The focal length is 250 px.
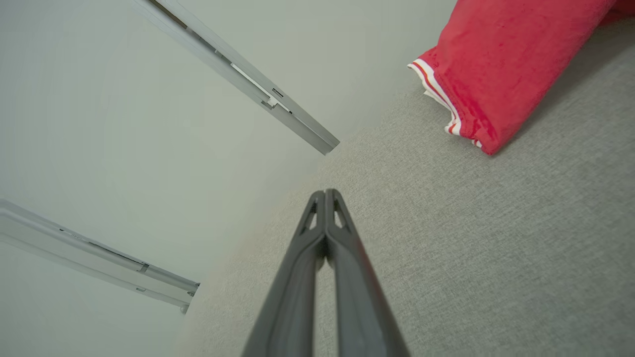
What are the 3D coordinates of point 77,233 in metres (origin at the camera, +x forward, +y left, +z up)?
(1.044, 1.060, -0.242)

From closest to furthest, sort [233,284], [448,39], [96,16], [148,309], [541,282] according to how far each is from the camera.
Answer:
[541,282] < [448,39] < [233,284] < [96,16] < [148,309]

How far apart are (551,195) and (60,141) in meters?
1.191

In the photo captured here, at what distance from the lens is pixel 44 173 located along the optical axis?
0.832 meters

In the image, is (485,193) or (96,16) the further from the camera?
(96,16)

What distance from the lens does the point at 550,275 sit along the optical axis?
134mm

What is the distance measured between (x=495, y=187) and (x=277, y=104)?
63.7 cm

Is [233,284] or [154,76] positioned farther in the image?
[154,76]

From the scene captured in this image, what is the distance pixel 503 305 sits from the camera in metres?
0.144

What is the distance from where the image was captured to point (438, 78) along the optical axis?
238mm

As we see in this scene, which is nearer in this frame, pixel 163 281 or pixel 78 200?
pixel 78 200

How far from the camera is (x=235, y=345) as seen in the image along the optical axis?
1.075ft

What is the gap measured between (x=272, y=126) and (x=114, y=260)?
101.8 cm

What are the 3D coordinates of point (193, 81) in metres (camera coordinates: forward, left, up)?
(0.675, 0.343, 0.270)

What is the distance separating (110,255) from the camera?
3.608 ft

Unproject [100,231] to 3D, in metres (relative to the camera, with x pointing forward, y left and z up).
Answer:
(1.038, 0.938, -0.229)

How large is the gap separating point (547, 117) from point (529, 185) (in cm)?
6.1

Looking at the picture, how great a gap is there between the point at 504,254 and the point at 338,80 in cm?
61.2

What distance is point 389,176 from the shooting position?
11.06 inches

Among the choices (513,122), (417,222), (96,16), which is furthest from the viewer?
(96,16)

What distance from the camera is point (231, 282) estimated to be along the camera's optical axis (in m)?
0.460

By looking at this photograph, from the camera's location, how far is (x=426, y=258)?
19.3 cm

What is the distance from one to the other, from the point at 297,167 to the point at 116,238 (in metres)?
0.903
